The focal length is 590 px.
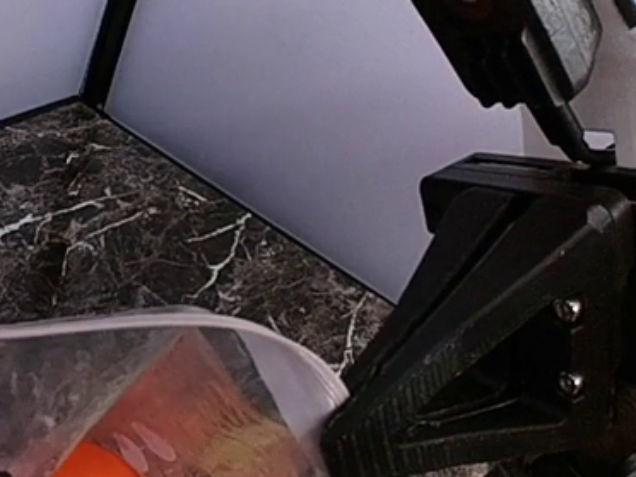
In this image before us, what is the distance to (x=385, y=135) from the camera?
701mm

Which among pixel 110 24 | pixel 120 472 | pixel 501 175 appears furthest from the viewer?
pixel 110 24

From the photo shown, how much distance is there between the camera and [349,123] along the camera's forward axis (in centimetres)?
71.1

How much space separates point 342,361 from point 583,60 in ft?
1.663

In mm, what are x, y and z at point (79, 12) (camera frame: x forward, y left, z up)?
(694, 313, 300)

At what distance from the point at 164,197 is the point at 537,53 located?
60.4cm

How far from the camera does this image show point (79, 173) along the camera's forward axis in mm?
636

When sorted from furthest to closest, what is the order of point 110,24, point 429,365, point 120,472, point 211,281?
point 110,24 > point 211,281 > point 120,472 > point 429,365

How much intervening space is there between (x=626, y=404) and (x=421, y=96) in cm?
57.1

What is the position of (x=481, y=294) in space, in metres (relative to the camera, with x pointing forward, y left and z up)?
(0.124, -0.036, -0.012)

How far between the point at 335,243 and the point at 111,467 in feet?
1.754

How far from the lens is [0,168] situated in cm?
57.7

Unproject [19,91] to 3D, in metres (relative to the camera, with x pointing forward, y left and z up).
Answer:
(0.673, 0.384, 0.189)

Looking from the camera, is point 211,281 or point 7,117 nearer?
point 211,281

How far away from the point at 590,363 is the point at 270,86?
0.650 m

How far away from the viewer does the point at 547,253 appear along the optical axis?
12.2 centimetres

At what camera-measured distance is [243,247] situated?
669 millimetres

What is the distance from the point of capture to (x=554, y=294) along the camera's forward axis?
123 mm

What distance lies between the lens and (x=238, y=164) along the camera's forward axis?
791 millimetres

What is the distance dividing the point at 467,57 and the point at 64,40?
2.342 ft

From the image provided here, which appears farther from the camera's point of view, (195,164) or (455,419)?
(195,164)

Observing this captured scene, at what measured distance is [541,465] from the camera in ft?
1.740

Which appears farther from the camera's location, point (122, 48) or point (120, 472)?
point (122, 48)
